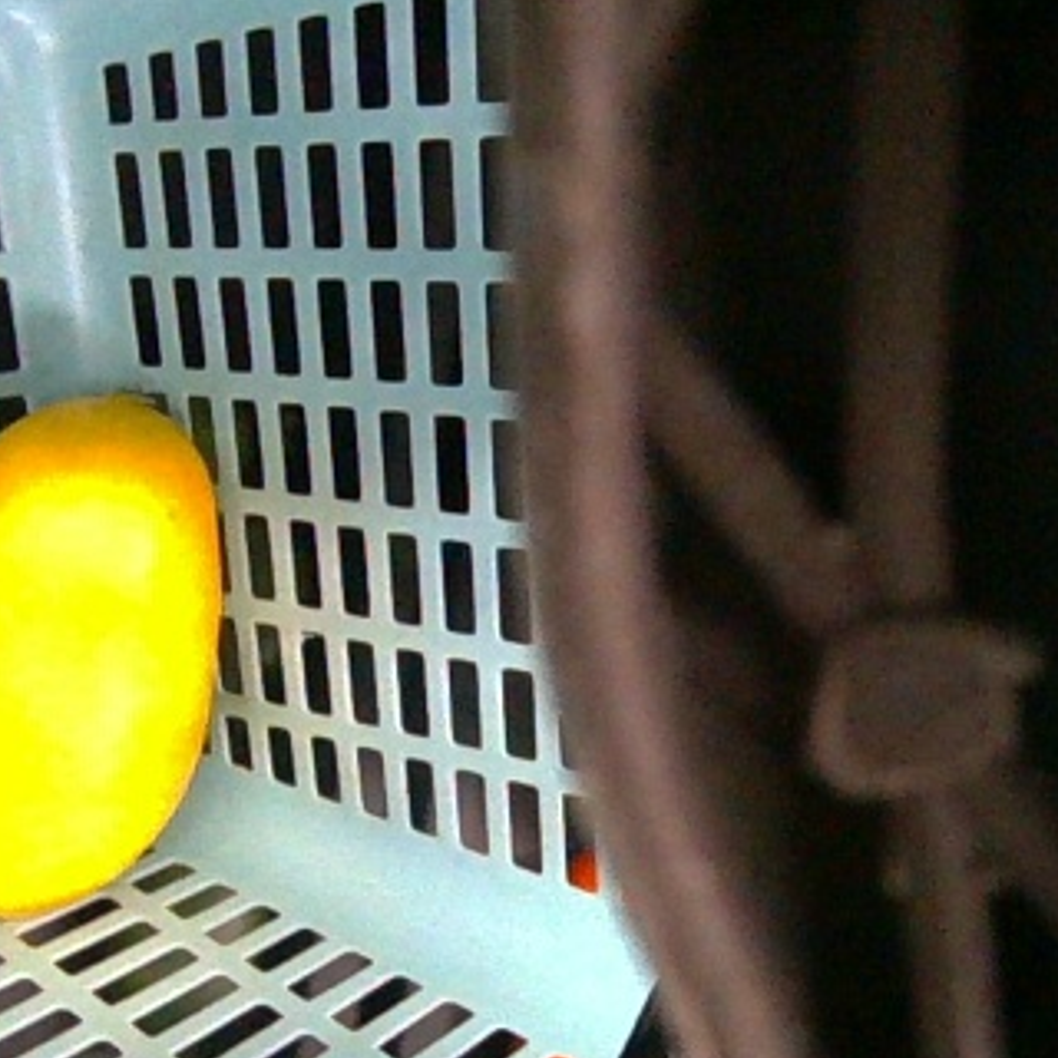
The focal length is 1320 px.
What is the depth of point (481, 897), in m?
0.309
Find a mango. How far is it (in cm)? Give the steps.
Pixel: (71, 656)
Opposite edges: (69, 401), (69, 904)
Span in the image = 904 − 401 = 503 px
Actual span ≈ 11.7 cm
Depth = focal length × actual span ÷ span in the image = 1320 × 11.7 ÷ 503 = 30.7 cm
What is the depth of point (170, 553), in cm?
29.1
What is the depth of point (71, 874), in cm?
30.5
